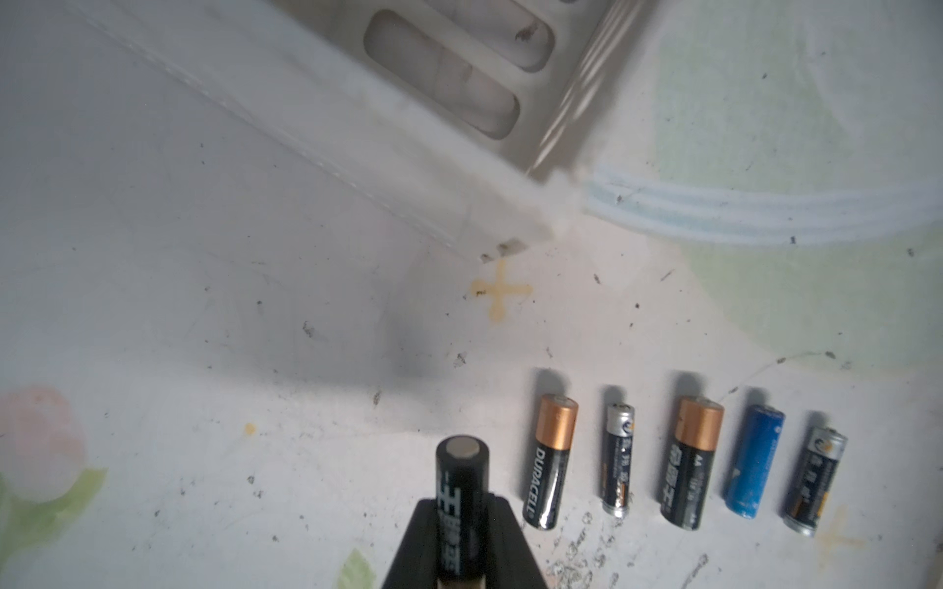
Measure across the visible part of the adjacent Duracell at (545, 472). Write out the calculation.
True span ≈ 5.0 cm
Opposite edges: (536, 528), (560, 395)
Span in pixels = √((560 − 536)² + (528 − 395)²) = 135 px
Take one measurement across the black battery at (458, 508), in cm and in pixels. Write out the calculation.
True span ≈ 1.2 cm
Opposite edges: (435, 508), (483, 508)
Span in pixels = 483 − 435 = 48 px
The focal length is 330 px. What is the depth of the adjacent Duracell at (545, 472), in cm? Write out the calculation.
Distance from the camera = focal length × true span ÷ span in pixels = 330 × 5.0 ÷ 135 = 12.2 cm
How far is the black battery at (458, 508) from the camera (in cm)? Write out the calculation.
Distance from the camera = focal length × true span ÷ span in pixels = 330 × 1.2 ÷ 48 = 8.2 cm
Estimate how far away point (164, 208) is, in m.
0.121
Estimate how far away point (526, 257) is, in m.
0.127
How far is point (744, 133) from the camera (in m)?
0.124
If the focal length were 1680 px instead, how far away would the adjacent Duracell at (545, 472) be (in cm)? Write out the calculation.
Distance from the camera = focal length × true span ÷ span in pixels = 1680 × 5.0 ÷ 135 = 62.2 cm
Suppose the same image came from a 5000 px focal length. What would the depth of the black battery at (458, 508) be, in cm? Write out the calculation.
Distance from the camera = focal length × true span ÷ span in pixels = 5000 × 1.2 ÷ 48 = 125.0 cm
